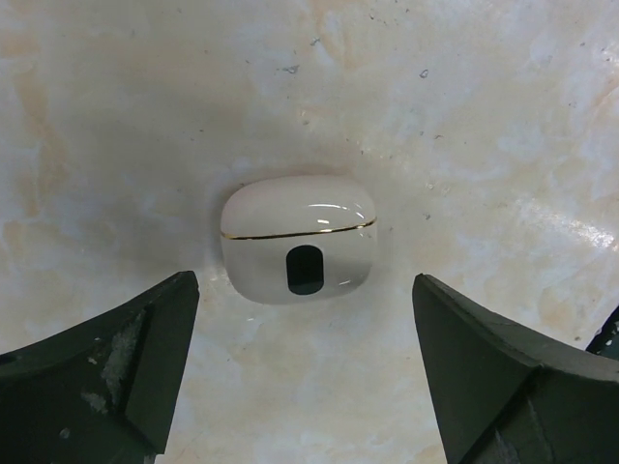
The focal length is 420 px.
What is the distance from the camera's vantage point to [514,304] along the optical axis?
0.609 feet

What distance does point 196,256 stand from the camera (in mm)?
158

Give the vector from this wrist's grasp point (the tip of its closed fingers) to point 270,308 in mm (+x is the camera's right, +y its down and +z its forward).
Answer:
(-13, 12, 21)

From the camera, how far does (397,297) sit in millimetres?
176

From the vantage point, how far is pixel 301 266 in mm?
139

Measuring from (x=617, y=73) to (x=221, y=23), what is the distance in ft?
0.47

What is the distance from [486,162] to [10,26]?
0.17 m

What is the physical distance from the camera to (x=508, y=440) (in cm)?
7.9

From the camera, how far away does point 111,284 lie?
15.7cm

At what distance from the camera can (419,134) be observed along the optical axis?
152 millimetres

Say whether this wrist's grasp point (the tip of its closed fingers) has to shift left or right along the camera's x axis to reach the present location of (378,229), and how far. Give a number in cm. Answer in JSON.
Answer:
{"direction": "right", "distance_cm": 3.0}

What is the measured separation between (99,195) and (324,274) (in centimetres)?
8.3

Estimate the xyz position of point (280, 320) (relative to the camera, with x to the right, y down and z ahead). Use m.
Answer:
(-0.012, 0.037, 0.173)

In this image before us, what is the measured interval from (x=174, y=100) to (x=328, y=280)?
0.260ft

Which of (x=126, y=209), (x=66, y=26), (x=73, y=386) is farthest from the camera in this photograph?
(x=126, y=209)

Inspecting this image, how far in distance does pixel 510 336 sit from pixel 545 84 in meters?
0.11

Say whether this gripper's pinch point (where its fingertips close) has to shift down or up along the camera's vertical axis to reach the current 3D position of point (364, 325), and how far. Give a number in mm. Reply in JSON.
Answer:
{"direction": "down", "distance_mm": 21}

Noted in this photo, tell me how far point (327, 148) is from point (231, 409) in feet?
0.40

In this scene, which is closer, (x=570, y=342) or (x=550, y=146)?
(x=550, y=146)

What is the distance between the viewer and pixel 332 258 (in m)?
0.14

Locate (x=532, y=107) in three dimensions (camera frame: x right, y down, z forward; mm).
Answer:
(82, -46, 154)

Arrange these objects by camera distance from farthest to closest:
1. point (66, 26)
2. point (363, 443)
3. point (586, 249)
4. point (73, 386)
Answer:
point (363, 443) > point (586, 249) > point (66, 26) > point (73, 386)

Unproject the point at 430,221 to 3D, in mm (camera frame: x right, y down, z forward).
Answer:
(48, -4, 165)

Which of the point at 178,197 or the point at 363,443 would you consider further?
the point at 363,443

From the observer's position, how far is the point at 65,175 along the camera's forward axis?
0.461 ft

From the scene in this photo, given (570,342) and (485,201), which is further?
(570,342)

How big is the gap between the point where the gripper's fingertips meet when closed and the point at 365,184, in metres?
0.04
